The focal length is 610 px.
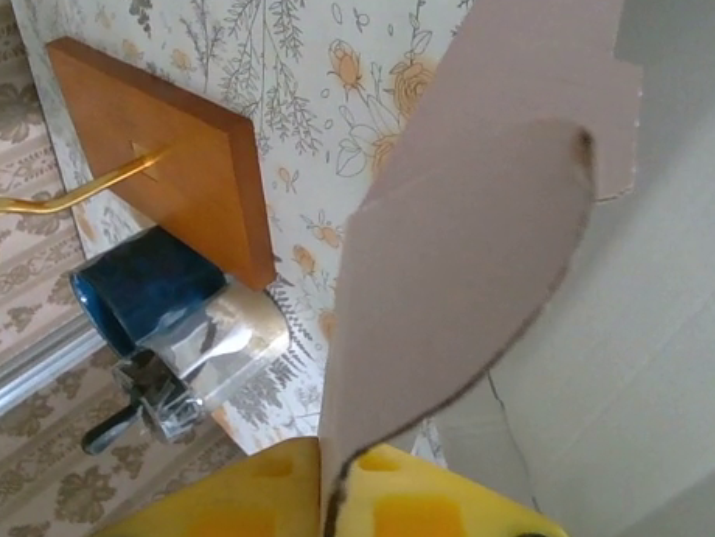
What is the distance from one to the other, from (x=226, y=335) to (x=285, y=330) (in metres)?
0.042

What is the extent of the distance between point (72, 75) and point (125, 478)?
0.510m

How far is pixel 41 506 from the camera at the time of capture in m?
0.693

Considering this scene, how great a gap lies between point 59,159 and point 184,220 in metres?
0.268

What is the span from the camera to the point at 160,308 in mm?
419

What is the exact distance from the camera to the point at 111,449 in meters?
0.746

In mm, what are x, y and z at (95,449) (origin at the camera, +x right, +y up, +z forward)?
(-161, -111, 366)

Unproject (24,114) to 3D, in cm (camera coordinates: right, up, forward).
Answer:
(-32.2, 14.8, 55.6)

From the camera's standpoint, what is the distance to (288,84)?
0.286 metres

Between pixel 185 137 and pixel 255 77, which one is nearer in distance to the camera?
pixel 255 77

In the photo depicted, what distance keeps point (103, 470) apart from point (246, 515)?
2.472ft

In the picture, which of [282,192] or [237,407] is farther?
[237,407]

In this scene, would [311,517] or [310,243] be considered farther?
[310,243]

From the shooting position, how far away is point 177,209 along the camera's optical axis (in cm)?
40.9

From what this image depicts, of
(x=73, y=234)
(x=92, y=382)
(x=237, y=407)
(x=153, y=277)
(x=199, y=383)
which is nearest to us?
(x=199, y=383)

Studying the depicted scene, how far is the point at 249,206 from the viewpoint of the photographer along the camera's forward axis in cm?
35.2

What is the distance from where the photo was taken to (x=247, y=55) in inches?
11.62

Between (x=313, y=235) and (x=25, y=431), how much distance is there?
599mm

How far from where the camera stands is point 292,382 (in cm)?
48.2

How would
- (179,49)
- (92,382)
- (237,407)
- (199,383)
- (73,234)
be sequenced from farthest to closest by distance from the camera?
1. (92,382)
2. (73,234)
3. (237,407)
4. (199,383)
5. (179,49)

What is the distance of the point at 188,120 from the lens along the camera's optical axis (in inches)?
13.09

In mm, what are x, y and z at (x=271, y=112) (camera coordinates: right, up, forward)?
(-45, 80, 308)

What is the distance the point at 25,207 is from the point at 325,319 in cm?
19.6
